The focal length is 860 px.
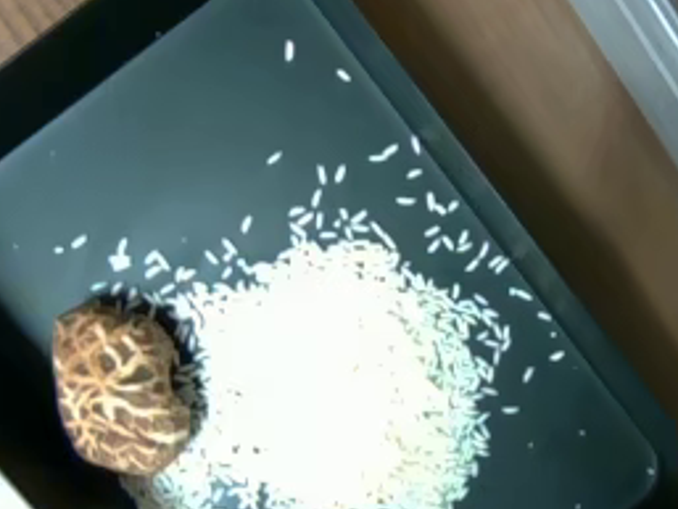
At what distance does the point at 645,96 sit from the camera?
29.6 centimetres

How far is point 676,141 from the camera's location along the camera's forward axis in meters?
0.29

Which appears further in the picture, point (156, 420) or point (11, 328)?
point (11, 328)

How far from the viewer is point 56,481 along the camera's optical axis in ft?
1.10

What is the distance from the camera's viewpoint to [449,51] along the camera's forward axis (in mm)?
320

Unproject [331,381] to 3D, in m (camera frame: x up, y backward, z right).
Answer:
(-0.048, -0.329, -0.002)

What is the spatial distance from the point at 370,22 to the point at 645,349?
163mm

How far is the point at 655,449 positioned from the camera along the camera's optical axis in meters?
0.32

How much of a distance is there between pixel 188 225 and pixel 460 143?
105 mm

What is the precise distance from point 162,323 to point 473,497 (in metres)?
0.14

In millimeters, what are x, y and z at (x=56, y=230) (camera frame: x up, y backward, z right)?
(9, -338, -101)

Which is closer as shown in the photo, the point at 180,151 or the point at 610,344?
the point at 610,344

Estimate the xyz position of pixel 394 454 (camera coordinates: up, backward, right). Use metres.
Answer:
(-0.077, -0.328, 0.022)

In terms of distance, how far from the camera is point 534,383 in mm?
321

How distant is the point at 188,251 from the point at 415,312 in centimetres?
8.7

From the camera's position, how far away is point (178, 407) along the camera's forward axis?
0.32 m

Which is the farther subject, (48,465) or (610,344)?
(48,465)

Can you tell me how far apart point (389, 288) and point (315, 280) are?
28 mm

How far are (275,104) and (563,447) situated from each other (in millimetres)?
169

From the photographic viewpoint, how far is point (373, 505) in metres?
0.33

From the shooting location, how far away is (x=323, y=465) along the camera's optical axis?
33.1cm
